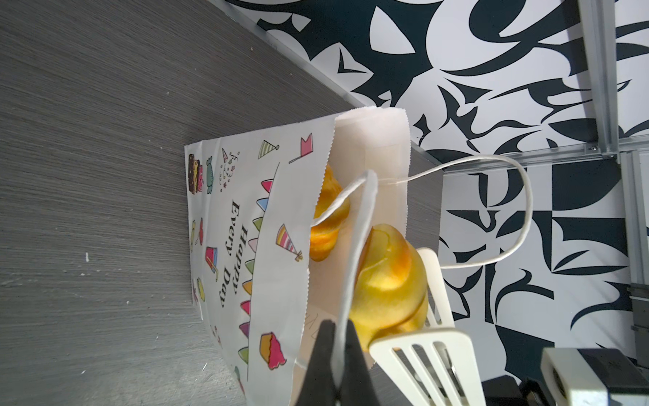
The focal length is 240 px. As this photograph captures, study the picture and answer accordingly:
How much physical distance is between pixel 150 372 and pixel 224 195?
268mm

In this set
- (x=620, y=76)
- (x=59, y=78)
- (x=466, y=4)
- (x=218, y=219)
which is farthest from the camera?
(x=620, y=76)

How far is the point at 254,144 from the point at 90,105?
241 millimetres

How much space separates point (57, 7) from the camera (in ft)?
0.934

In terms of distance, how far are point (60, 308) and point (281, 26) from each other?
1.639 ft

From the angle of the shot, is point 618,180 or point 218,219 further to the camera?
point 618,180

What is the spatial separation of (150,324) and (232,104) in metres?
0.318

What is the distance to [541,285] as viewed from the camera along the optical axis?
2.176 ft

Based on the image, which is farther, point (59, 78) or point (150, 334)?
point (150, 334)

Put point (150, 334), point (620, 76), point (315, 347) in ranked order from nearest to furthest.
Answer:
point (315, 347) < point (150, 334) < point (620, 76)

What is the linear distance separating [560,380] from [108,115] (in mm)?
499

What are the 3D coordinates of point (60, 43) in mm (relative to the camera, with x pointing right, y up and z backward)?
(-300, 170, -286)

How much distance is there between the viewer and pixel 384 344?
13.8 cm

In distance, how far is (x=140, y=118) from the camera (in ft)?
1.080

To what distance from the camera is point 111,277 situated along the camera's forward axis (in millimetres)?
311

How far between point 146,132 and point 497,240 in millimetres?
927

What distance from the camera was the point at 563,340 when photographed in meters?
0.612

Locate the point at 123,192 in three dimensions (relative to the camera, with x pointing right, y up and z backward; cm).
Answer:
(-25.3, 1.3, -31.8)

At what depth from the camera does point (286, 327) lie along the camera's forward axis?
0.522 ft

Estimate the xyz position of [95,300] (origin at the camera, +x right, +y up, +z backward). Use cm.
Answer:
(-27.0, -10.6, -30.2)

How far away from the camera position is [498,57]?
1.445 feet

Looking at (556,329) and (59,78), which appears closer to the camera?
(59,78)

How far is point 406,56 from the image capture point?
476 mm
